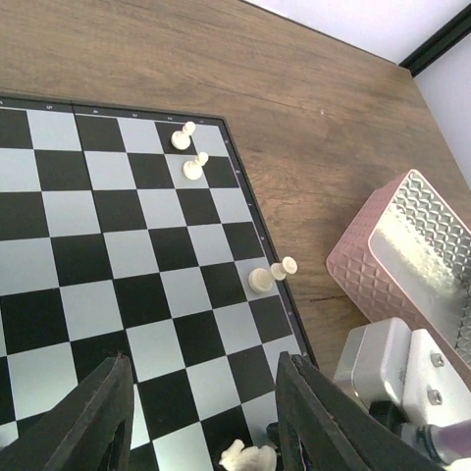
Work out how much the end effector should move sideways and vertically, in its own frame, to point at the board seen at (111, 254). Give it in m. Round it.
You'd move 0.06 m to the left and 0.04 m down.
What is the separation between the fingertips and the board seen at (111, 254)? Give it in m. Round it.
I estimate 0.16 m.
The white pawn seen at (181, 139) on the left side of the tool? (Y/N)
Y
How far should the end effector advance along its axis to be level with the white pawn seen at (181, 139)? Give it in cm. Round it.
Something like 24 cm.
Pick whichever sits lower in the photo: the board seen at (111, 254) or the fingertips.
In the photo, the fingertips appear lower than the board seen at (111, 254).
